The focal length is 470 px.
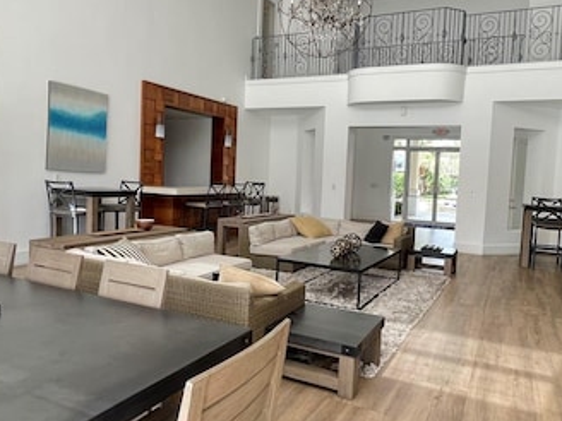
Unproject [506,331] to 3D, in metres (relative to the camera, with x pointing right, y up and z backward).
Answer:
(1.92, -1.02, -3.87)

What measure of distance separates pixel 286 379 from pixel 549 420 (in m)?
1.46

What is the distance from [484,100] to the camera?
7.72m

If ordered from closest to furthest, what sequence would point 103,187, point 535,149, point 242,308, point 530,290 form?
point 242,308 → point 530,290 → point 103,187 → point 535,149

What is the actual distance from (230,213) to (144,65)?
295 cm

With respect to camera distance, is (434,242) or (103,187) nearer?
(103,187)

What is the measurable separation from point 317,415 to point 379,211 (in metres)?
10.3

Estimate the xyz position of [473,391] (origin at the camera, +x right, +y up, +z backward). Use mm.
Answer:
(1172, -1091, -2770)

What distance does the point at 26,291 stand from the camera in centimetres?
212

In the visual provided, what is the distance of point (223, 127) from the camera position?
9.34 metres

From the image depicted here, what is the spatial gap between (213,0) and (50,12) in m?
3.56

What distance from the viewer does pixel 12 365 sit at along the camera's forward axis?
4.43ft

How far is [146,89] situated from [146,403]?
22.0ft

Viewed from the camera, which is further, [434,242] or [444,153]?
[444,153]

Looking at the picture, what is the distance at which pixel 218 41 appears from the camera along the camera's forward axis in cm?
885

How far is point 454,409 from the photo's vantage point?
100 inches

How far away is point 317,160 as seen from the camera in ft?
32.2

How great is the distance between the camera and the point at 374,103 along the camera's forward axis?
341 inches

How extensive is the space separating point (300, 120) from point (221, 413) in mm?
9846

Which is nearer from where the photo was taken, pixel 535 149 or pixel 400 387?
pixel 400 387

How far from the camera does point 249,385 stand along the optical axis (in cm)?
119

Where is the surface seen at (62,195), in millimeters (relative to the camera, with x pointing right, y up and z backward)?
(-2723, 187, -5998)

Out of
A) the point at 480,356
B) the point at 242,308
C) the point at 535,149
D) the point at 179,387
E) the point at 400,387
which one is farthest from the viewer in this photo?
the point at 535,149
